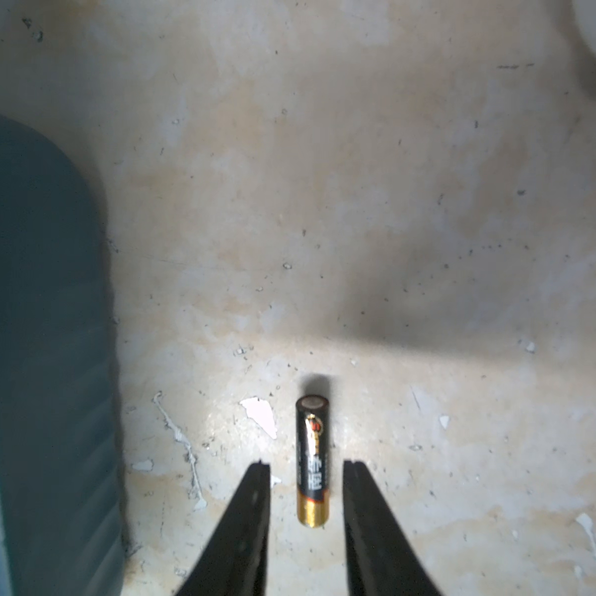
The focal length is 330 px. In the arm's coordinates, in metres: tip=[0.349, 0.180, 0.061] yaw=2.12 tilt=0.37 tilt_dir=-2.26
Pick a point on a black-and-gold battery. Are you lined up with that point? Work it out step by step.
Black-and-gold battery: at (313, 438)
Spot straight below the gripper: (314, 420)
Error right in the picture ≈ -0.001 m
Error up in the picture ≈ -0.007 m
Picture right, in the arm's axes = (cos(yaw), sin(yaw)) = (cos(2.12), sin(2.12)) = (-0.522, 0.853)
Picture up, in the arm's axes = (-sin(yaw), cos(yaw)) = (-0.853, -0.522)
Move = error right × picture right + error up × picture up = -0.001 × (-0.522, 0.853) + (-0.007) × (-0.853, -0.522) = (0.006, 0.003) m
Goal = tip + move = (0.349, 0.180) + (0.006, 0.003) = (0.355, 0.183) m
Distance to move = √(0.006² + 0.003²) = 0.007 m
Lined up (within 0.02 m)? 0.007 < 0.02, so yes
